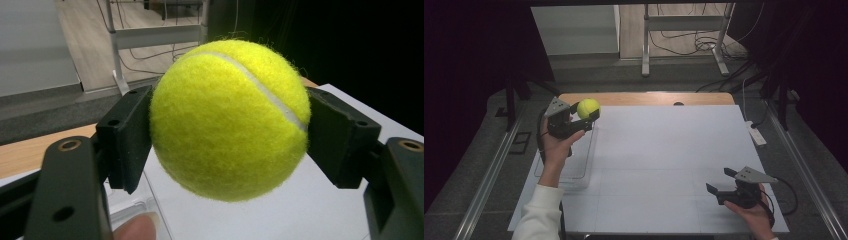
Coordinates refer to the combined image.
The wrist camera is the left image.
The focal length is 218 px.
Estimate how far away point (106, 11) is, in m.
1.468
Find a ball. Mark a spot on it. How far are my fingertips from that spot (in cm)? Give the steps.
Where the fingertips would meet: pixel (221, 110), depth ≈ 10.8 cm
Ball: pixel (229, 117), depth ≈ 7.8 cm
Forward = object depth - fingertip depth = 7.8 - 10.8 = -3.0 cm
Right of the fingertips ≈ 0.2 cm
Down from the fingertips ≈ 0.4 cm
Straight-line distance = sqrt(forward^2 + right^2 + down^2) = sqrt((-3.0)^2 + 0.2^2 + 0.4^2) = 3.0 cm
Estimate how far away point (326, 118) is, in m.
0.089
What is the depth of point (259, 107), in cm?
7.9
